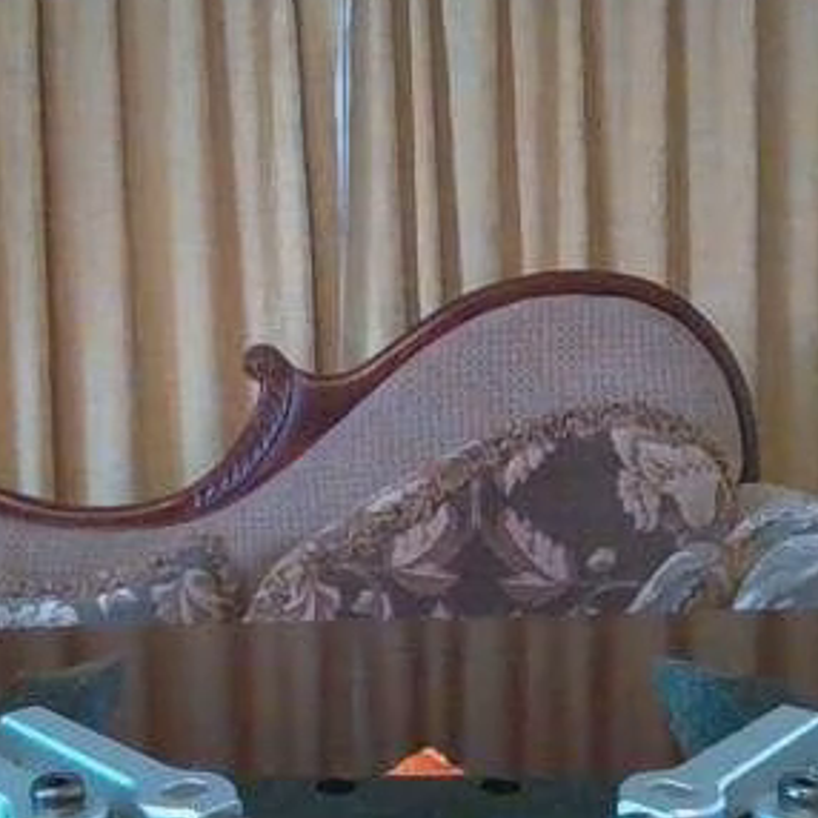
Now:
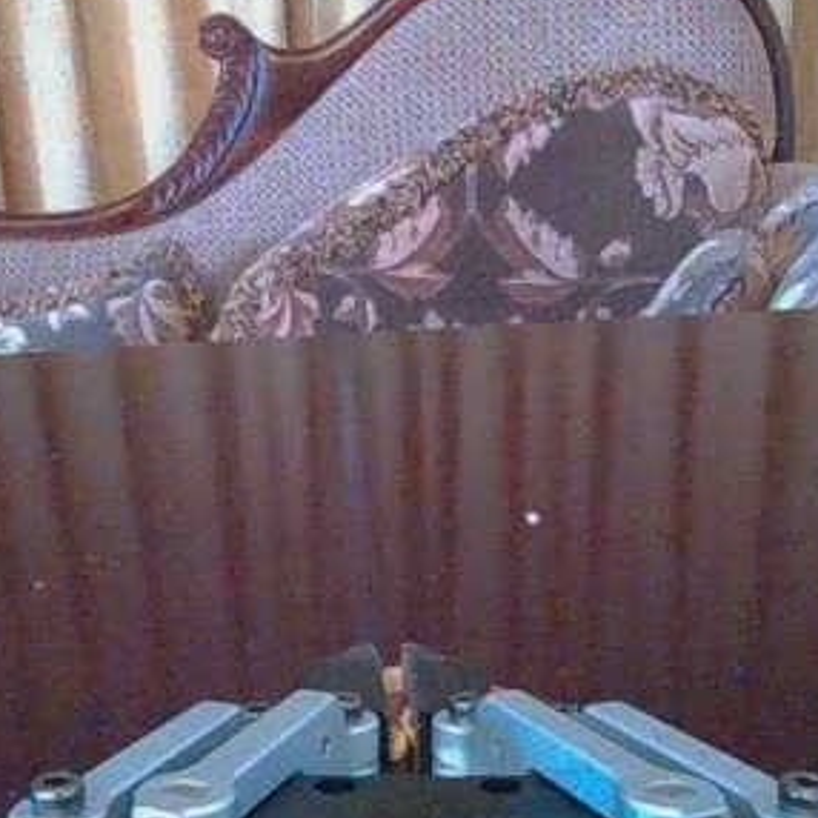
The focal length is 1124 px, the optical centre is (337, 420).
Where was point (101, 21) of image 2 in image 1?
[154, 341]
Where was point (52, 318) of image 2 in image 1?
[102, 600]
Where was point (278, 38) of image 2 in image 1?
[309, 365]
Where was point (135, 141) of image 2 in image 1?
[179, 447]
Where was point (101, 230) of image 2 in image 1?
[147, 522]
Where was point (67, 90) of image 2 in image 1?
[119, 398]
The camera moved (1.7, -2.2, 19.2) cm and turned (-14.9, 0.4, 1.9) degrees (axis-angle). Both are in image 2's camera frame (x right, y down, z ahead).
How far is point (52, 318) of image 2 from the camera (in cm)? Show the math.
Match in image 1: (102, 600)
Lens distortion: small
With the camera's turn undone = (102, 600) rotated by (14.9, -0.4, -1.9) degrees = (97, 314)
Disparity in x = 97 - 52 = 45 px
Pixels from centre = 97 - 337 = -240 px
Depth = (focal length * move right - pixels from centre * move ahead) / disparity = (1124 * 1.7 - (-240) * 19.2) / 45 = (1910.8 - (-4608)) / 45 = 6518.8 / 45 = 144.9 cm
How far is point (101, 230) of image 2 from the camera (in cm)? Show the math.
Match in image 1: (147, 522)
Lens distortion: small
With the camera's turn undone = (147, 522) rotated by (14.9, -0.4, -1.9) degrees = (136, 234)
Disparity in x = 136 - 101 = 35 px
Pixels from centre = 136 - 337 = -201 px
Depth = (focal length * move right - pixels from centre * move ahead) / disparity = (1124 * 1.7 - (-201) * 19.2) / 35 = (1910.8 - (-3859.2)) / 35 = 5770 / 35 = 164.9 cm
